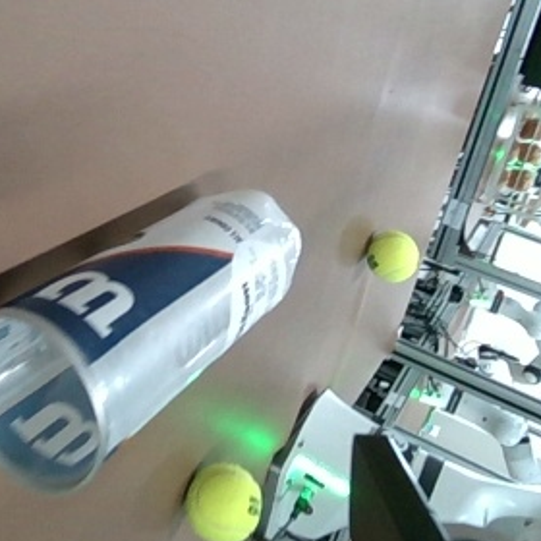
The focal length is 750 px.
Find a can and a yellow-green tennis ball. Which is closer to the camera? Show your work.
Can: pixel (118, 308), depth: about 30.1 cm
Yellow-green tennis ball: pixel (225, 497), depth: about 63.1 cm
Compare the depths: 30.1 < 63.1
Answer: can
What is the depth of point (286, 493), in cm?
96.9
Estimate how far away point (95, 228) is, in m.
0.366
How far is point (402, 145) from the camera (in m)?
0.972
